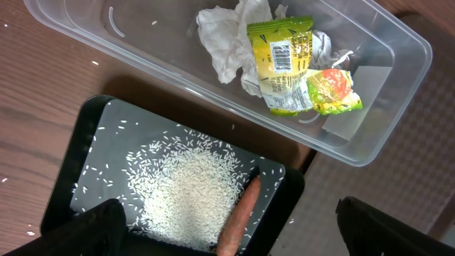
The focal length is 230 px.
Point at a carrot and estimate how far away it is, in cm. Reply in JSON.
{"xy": [234, 228], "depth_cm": 31.2}
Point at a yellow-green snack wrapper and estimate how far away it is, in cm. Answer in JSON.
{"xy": [280, 38], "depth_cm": 20.3}
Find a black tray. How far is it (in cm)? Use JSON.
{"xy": [104, 109], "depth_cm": 26.6}
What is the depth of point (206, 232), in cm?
32.8
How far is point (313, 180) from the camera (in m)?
0.34
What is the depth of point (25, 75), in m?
0.25
